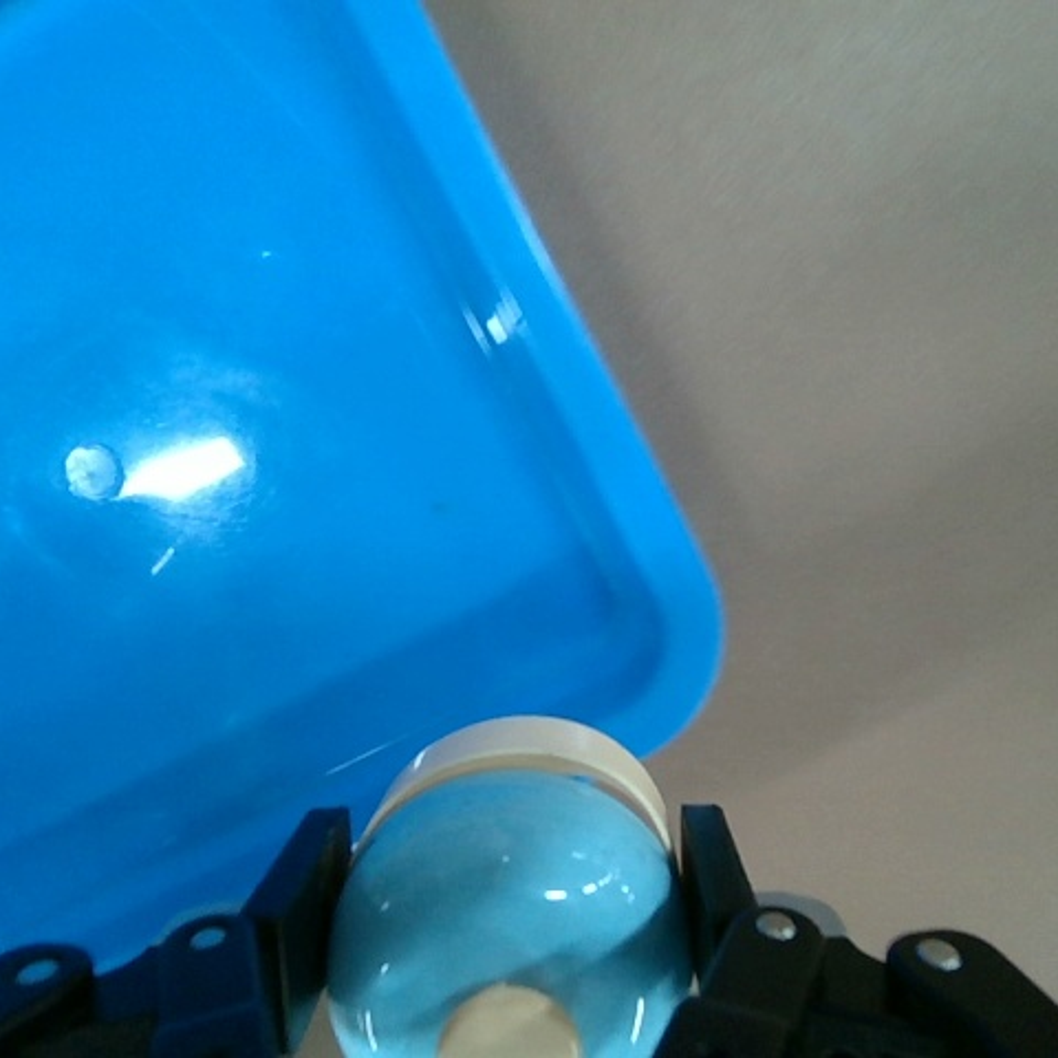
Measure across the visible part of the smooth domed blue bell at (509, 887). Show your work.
True size ~ 5.0 cm
Edge pixels: (344, 887), (677, 887)
Size in pixels = 677 - 344 = 333 px
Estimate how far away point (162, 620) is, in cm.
24.4
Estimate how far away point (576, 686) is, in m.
0.234
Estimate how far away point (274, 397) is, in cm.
23.2
